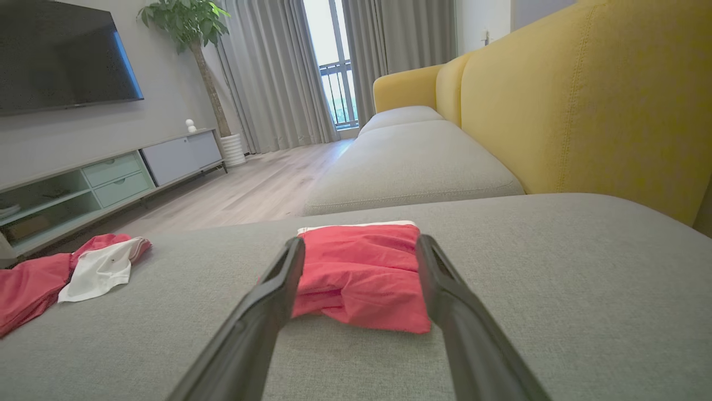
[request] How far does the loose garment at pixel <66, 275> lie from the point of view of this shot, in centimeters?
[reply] 42.2 cm
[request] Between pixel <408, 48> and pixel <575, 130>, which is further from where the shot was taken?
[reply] pixel <408, 48>
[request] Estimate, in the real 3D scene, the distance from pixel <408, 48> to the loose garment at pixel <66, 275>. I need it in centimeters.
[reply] 371.4 cm
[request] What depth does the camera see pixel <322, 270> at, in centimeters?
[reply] 24.2 cm
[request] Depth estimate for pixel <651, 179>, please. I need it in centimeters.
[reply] 49.5 cm
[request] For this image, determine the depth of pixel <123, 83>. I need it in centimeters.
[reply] 225.6 cm
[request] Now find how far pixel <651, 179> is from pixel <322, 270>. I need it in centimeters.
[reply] 65.5 cm
